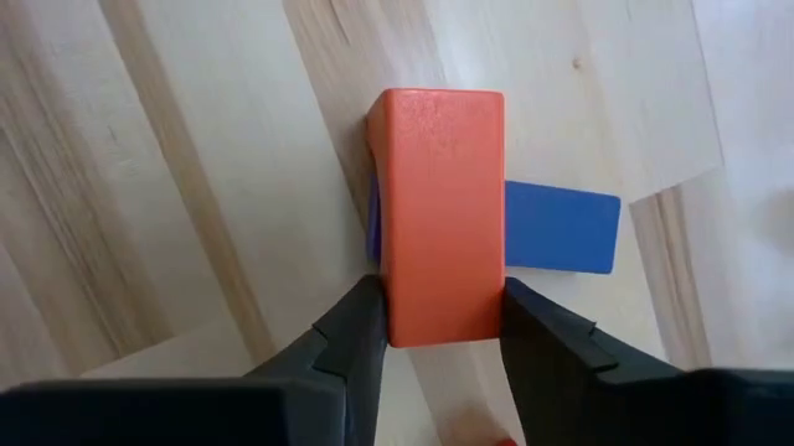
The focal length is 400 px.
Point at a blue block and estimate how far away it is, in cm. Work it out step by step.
Location: (561, 228)
Edge pixels: (557, 269), (564, 189)
Size in pixels = sqrt((564 - 557)^2 + (269 - 189)^2) = 80 px
Physical size ≈ 2.3 cm
Distance = focal length * physical size / size in pixels = 400 * 2.3 / 80 = 11.5 cm
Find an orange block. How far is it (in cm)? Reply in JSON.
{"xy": [442, 211], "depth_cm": 9.4}
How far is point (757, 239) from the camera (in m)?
0.151
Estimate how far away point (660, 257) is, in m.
0.142
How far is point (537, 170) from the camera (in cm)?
12.9
